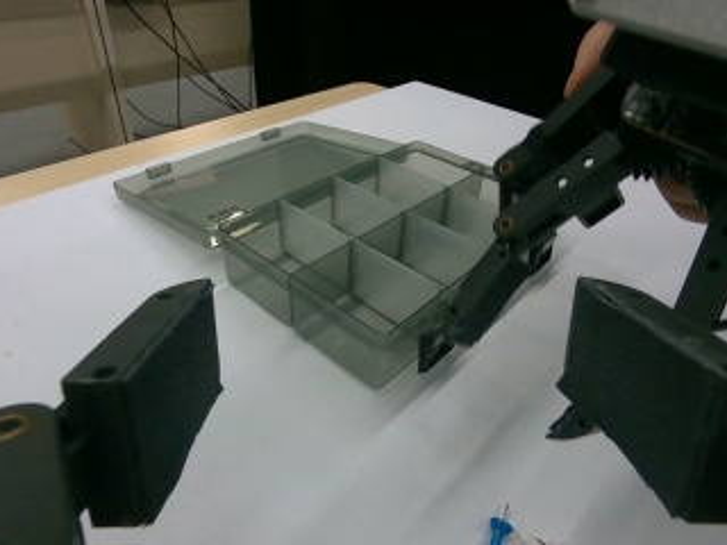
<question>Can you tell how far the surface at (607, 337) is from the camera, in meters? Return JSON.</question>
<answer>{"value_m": 0.088}</answer>
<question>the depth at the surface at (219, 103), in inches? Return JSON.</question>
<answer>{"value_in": 88.9}</answer>
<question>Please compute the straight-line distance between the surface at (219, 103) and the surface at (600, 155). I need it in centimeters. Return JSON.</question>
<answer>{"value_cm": 234.6}</answer>
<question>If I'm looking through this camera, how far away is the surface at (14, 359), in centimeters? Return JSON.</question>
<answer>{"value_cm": 24.8}</answer>
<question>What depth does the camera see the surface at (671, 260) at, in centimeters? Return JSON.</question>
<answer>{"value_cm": 36.0}</answer>
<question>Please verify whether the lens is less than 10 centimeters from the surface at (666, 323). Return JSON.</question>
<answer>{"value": true}</answer>
